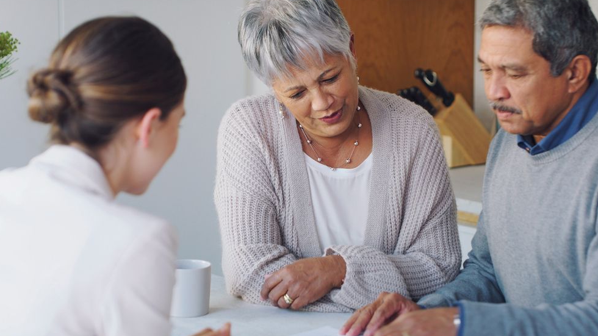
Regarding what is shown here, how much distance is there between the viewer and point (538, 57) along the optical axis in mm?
1416

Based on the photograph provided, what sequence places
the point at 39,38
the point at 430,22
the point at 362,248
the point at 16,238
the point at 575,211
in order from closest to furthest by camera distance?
the point at 16,238, the point at 575,211, the point at 362,248, the point at 39,38, the point at 430,22

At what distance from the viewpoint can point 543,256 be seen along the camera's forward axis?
1500 mm

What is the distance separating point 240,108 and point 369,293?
0.57m

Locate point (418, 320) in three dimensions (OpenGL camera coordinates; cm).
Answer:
(19, -24, -129)

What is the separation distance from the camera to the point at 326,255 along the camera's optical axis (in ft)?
5.72

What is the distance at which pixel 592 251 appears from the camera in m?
1.36

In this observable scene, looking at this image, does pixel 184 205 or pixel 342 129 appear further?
pixel 184 205

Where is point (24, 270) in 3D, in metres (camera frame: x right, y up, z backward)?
(-0.32, -0.12, -0.98)

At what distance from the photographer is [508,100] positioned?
1.47 m

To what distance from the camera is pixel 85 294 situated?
0.95 m

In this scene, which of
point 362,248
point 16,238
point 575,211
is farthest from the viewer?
point 362,248

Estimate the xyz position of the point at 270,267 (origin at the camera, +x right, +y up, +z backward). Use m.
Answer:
(-0.06, -0.20, -1.73)

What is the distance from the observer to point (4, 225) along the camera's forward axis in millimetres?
1007

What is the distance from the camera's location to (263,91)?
3515 millimetres

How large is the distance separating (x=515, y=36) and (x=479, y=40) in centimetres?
225

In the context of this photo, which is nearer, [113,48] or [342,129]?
[113,48]

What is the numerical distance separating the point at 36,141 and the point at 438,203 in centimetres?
168

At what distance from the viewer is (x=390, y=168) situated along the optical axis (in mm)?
1886

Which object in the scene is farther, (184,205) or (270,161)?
(184,205)

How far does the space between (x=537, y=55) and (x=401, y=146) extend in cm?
54

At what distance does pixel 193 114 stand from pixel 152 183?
13.3 inches

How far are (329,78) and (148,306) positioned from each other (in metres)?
0.96
